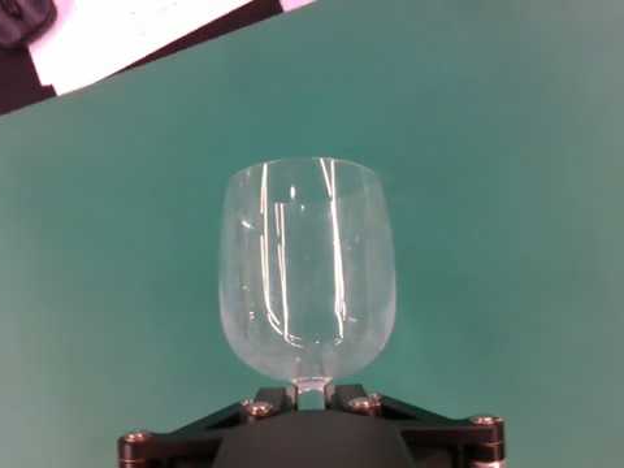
distance camera to pixel (203, 414) ... 38.0cm
pixel (29, 271) z-depth ... 42.1cm
depth of pixel (128, 267) ... 41.6cm
pixel (252, 133) range from camera ... 43.9cm
distance between pixel (203, 414) and pixel (72, 39) ... 31.2cm
depth to pixel (72, 39) ... 47.5cm
measured depth of pixel (212, 172) ... 43.3cm
